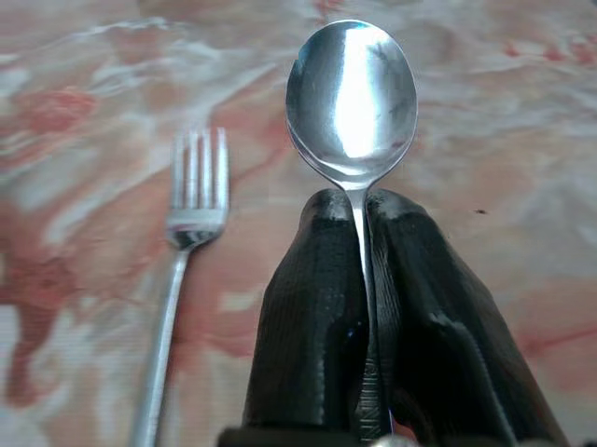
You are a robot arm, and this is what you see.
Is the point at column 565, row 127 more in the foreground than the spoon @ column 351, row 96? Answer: No
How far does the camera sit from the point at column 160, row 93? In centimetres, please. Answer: Roughly 21.7 centimetres
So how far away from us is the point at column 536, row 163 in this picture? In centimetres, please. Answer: Roughly 16.9 centimetres
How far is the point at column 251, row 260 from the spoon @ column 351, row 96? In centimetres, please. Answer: Roughly 6.7 centimetres
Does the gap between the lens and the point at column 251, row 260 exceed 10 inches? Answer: No
